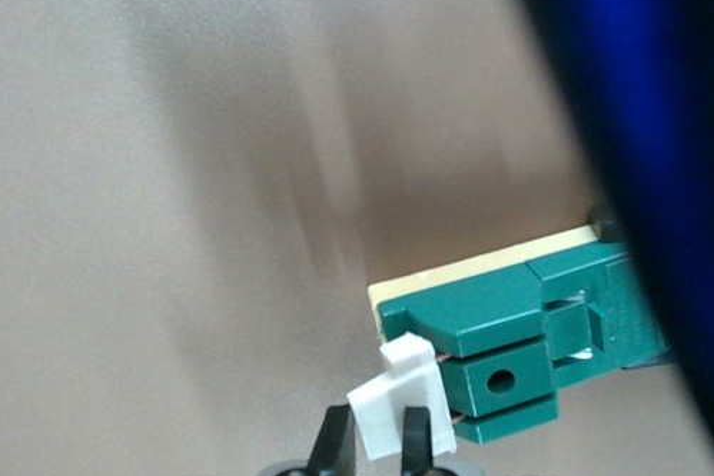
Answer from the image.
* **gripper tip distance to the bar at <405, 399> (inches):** 0.7
